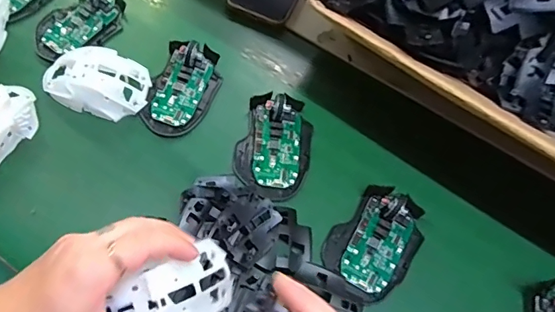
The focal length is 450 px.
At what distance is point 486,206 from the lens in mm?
688

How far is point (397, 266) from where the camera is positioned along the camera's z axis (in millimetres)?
440

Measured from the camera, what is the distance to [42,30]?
490 mm

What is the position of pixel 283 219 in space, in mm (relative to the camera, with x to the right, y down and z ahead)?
(3, 59, 427)

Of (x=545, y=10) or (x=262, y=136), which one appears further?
(x=262, y=136)

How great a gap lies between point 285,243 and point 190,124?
15.9cm

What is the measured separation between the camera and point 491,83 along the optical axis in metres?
0.416

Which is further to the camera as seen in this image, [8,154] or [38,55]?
[38,55]

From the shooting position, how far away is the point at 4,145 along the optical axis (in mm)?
410

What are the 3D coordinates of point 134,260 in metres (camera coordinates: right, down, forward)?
(-0.091, 0.066, 0.269)

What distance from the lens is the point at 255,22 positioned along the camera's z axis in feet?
1.841

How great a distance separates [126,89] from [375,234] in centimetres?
28.3

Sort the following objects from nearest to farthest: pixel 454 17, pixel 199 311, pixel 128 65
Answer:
pixel 199 311, pixel 454 17, pixel 128 65

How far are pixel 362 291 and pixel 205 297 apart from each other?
0.164 metres

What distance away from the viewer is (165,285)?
0.969ft

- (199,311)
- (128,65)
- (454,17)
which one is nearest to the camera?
(199,311)

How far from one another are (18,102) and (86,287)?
255 millimetres

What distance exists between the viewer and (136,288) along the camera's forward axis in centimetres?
28.8

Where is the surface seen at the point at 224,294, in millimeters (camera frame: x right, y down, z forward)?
(-41, 105, 334)

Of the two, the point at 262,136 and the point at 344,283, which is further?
the point at 262,136

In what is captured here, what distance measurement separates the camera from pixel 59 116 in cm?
44.7

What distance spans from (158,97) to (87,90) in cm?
7.4

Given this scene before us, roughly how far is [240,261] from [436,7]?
0.817ft
